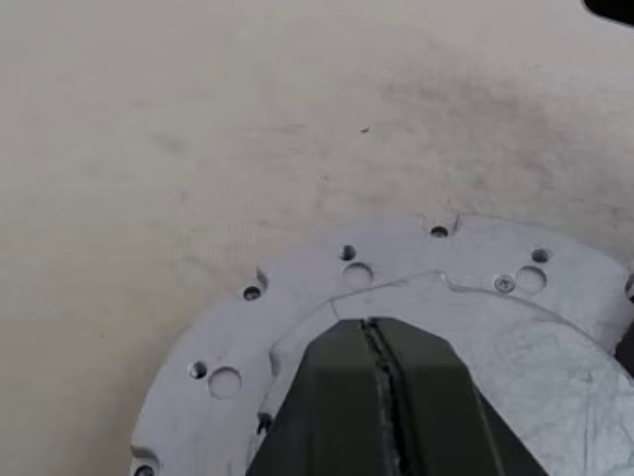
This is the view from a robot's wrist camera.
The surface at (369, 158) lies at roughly 7.5 in from the camera.
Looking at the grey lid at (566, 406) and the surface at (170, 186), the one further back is the surface at (170, 186).
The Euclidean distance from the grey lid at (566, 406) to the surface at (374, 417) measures 2.1 in.
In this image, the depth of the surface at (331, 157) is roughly 7.5 in.
